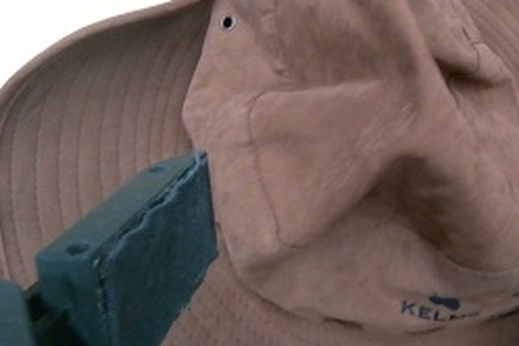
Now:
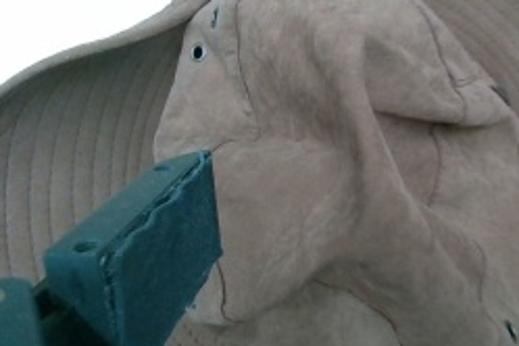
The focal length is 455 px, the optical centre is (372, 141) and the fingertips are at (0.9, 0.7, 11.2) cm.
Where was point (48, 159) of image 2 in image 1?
[76, 135]
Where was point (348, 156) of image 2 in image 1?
[396, 76]
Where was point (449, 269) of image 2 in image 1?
[493, 170]
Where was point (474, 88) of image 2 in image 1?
[481, 47]
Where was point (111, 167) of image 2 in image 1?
[136, 144]
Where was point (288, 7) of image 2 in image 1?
out of view
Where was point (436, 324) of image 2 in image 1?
[486, 219]
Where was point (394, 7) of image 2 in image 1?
out of view
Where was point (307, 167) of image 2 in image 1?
[353, 97]
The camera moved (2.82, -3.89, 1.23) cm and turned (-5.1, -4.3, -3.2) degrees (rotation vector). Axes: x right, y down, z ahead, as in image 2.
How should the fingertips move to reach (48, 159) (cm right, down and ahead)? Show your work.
Same point in image 1: (76, 135)
Lens distortion: small
Without the rotation = (76, 135) rotated by (5.1, 4.3, 3.2) degrees = (123, 80)
Parallax in y = 80 - 159 = -79 px
Pixels from centre = 80 - 141 = -61 px
Depth = (focal length * move down - pixels from centre * move ahead) / parallax = (455 * (-3.89) - (-61) * 1.23) / (-79) = (-1769.95 - (-75.03)) / (-79) = -1694.92 / (-79) = 21.5 cm
Right of the camera ≈ -15.5 cm
Down from the camera ≈ 0.9 cm
From the fingertips = (right, down, depth) - fingertips = (-15.5, 0.9, 21.5) - (0.9, 0.7, 11.2) = (-16.4, 0.2, 10.3) cm
If I closed now, would that point be between the fingertips? no
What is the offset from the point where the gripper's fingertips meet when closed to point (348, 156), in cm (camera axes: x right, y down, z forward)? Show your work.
Same point in image 1: (396, 76)
Lens distortion: small
Without the rotation = (396, 76) rotated by (5.1, 4.3, 3.2) degrees = (436, 36)
Parallax in y = 36 - 156 = -120 px
Pixels from centre = 36 - 141 = -105 px
Depth = (focal length * move down - pixels from centre * move ahead) / parallax = (455 * (-3.89) - (-105) * 1.23) / (-120) = (-1769.95 - (-129.15)) / (-120) = -1640.8 / (-120) = 13.7 cm
Right of the camera = (x - centre x) * depth / focal length = (348 - 372) * 13.7 / 455 = -0.7 cm
Down from the camera = (y - centre y) * depth / focal length = (156 - 141) * 13.7 / 455 = 0.5 cm
From the fingertips = (right, down, depth) - fingertips = (-0.7, 0.5, 13.7) - (0.9, 0.7, 11.2) = (-1.6, -0.2, 2.5) cm
If I closed now, would that point be between the fingertips? no
